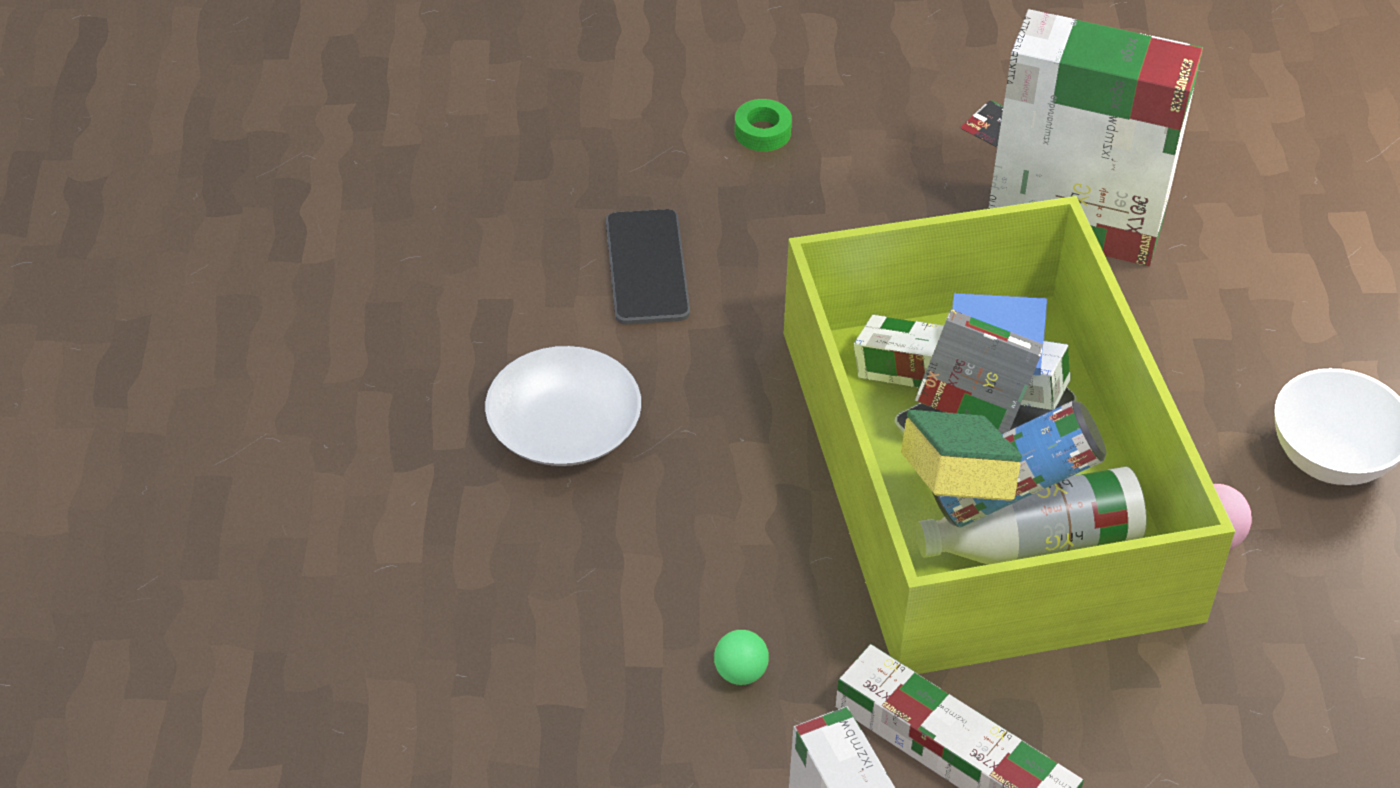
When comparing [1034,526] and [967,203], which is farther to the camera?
[967,203]

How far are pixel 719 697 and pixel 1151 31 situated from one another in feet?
3.063

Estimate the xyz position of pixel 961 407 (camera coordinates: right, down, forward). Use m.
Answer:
(0.218, 0.011, 1.851)

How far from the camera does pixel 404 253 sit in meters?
2.063

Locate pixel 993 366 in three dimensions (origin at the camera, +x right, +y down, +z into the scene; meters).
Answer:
(0.242, -0.023, 1.832)

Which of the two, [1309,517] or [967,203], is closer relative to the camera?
[1309,517]

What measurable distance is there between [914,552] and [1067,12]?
0.735 m

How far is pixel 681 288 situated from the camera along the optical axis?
2.025 metres

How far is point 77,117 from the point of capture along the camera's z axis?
2.184m

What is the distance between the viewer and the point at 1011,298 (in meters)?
1.908

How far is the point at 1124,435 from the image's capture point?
1.896m

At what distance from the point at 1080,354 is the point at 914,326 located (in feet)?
0.522

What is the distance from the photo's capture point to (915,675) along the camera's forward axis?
1710 mm

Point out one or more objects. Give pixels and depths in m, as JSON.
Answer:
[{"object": "bottle", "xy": [1047, 521], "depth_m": 1.789}]

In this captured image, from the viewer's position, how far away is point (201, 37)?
7.433ft

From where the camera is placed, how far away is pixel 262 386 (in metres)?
1.953

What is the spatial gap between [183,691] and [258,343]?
371mm
